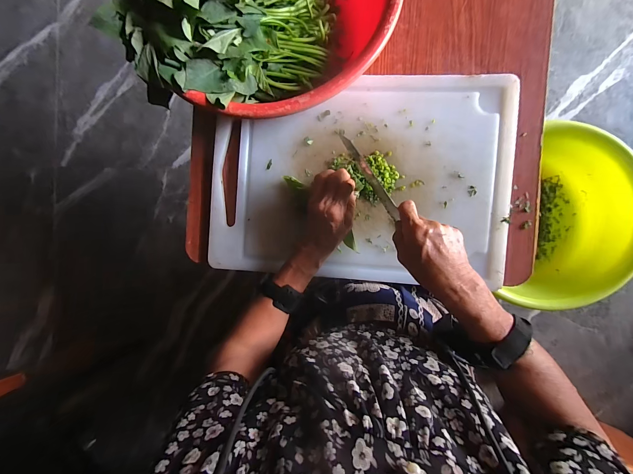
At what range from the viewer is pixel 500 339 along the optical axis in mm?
304

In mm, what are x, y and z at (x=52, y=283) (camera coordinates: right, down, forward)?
(-867, 153, 911)

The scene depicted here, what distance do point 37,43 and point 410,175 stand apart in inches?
50.08

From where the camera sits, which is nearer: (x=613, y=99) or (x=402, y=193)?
(x=402, y=193)

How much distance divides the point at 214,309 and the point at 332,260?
0.68 m

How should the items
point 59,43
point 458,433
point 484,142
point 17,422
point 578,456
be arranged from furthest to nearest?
1. point 59,43
2. point 17,422
3. point 484,142
4. point 578,456
5. point 458,433

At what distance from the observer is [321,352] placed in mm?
303

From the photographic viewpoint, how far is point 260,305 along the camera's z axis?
15.44 inches

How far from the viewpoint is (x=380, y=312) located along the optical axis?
392 mm

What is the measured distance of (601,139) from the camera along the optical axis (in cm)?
53.1

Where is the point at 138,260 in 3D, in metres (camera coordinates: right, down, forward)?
(-0.608, 0.080, 0.949)

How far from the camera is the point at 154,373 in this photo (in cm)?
94.8

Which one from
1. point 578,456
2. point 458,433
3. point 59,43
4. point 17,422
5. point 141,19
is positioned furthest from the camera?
point 59,43

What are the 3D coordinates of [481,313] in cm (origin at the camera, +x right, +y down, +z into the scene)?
(18.1, 8.4, 30.5)

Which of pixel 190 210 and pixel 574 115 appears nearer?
pixel 190 210

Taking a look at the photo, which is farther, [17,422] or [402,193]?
[17,422]

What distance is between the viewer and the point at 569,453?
25.8 centimetres

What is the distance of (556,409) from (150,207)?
1.07 meters

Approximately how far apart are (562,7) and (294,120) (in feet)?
3.32

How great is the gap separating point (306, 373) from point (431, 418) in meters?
0.12

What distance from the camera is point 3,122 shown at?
2.868 feet

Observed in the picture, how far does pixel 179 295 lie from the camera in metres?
0.97

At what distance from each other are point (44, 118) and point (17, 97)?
104 mm
